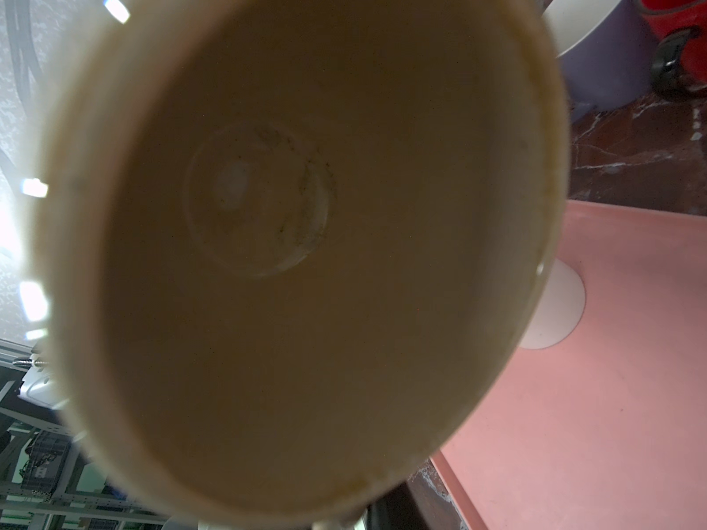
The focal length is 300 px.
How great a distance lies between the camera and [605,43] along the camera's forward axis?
24.9 cm

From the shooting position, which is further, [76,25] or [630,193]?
[76,25]

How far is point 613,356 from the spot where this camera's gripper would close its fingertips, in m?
0.231

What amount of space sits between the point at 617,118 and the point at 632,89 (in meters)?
0.023

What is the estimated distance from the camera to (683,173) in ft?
0.774

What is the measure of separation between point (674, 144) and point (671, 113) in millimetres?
29

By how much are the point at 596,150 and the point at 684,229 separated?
113mm

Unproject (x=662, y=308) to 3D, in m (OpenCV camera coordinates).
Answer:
(0.207, 0.027, 0.214)

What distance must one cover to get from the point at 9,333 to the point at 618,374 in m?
0.977

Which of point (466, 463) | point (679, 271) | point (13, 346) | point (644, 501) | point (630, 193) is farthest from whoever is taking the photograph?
point (13, 346)

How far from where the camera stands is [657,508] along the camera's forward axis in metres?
0.182

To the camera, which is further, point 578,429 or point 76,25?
point 76,25

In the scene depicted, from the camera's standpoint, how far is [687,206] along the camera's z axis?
22.7 cm

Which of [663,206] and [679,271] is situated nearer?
[679,271]

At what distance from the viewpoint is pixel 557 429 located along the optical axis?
0.774 feet

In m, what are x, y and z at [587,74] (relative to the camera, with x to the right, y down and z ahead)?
(0.199, -0.152, 0.270)

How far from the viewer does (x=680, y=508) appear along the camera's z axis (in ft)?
0.575

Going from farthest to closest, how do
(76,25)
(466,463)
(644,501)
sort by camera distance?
(76,25)
(466,463)
(644,501)

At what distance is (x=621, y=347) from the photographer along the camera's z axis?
224 millimetres

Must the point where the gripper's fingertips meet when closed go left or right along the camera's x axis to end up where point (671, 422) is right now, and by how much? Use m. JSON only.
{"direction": "right", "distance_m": 0.195}

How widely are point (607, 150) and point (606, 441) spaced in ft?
0.761

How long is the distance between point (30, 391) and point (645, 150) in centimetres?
60.7

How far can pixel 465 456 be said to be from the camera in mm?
288

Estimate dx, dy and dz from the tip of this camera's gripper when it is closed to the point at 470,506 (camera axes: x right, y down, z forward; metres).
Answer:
(0.107, 0.146, 0.171)

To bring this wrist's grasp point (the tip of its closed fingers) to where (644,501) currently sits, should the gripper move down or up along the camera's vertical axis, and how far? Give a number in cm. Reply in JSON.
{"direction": "down", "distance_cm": 8.0}

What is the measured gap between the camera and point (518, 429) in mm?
259

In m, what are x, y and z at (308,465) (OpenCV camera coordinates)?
(-0.010, 0.040, 0.063)
